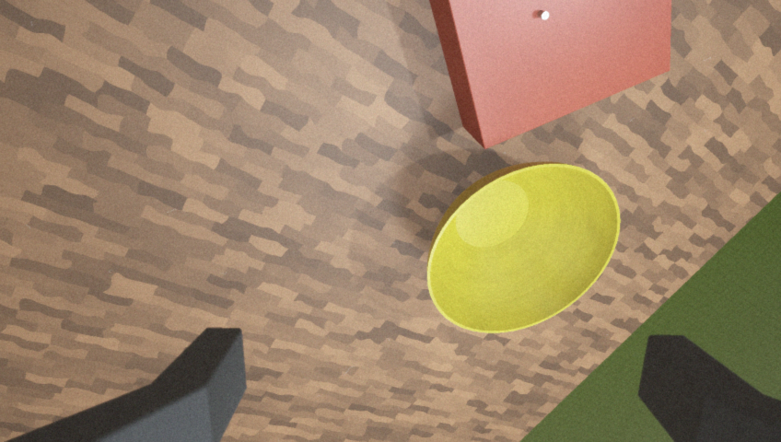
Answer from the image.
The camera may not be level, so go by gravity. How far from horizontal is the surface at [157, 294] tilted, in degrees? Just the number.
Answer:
0
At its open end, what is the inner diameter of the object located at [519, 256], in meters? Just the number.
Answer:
0.161
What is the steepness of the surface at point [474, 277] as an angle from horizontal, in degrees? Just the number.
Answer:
51
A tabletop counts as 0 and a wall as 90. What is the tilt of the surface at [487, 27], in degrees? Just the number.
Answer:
0
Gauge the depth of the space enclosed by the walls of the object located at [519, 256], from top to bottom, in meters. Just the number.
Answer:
0.066
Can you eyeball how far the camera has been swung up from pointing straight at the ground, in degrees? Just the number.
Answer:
35
